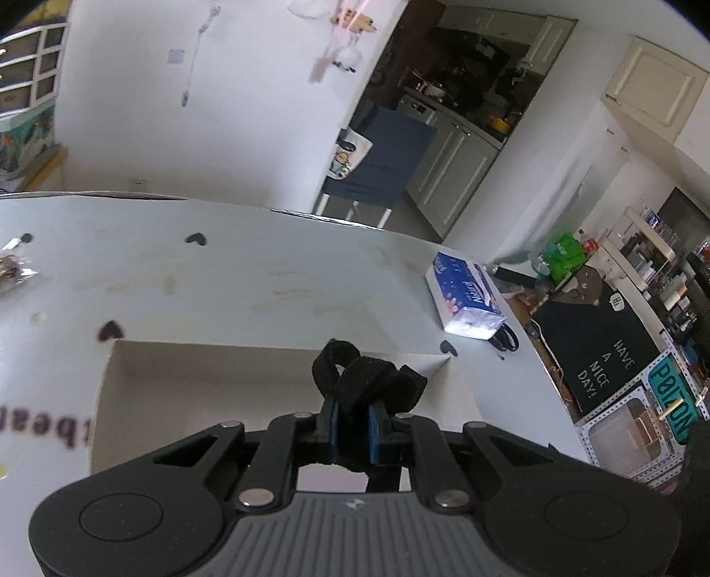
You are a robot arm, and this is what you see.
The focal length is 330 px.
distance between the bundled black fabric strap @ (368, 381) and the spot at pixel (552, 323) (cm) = 169.2
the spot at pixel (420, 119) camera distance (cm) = 235.6
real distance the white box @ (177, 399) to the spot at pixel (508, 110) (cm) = 252.2
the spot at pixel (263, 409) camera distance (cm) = 27.2
